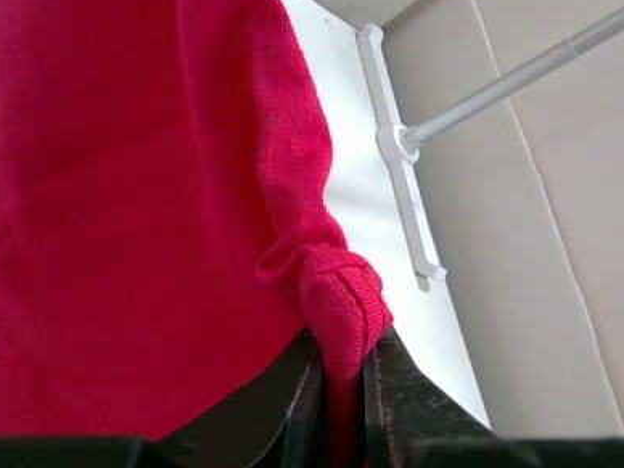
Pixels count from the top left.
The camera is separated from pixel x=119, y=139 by 172 millimeters.
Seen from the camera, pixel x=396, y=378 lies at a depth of 100 millimeters.
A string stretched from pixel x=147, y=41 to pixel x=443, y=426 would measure 127 millimeters.
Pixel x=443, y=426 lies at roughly 80 millimeters from the camera.
